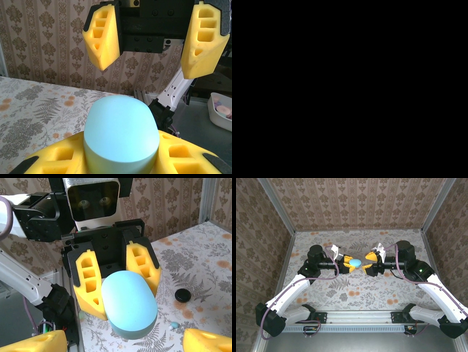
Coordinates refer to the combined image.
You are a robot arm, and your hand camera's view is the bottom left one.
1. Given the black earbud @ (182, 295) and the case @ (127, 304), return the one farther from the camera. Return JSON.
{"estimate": "black earbud"}
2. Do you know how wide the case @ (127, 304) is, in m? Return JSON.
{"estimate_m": 0.039}
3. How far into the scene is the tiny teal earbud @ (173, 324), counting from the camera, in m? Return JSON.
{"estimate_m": 0.465}
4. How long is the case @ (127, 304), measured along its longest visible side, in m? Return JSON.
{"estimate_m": 0.057}
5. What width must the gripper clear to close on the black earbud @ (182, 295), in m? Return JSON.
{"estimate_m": 0.049}
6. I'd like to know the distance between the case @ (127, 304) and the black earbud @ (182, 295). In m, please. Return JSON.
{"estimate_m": 0.435}
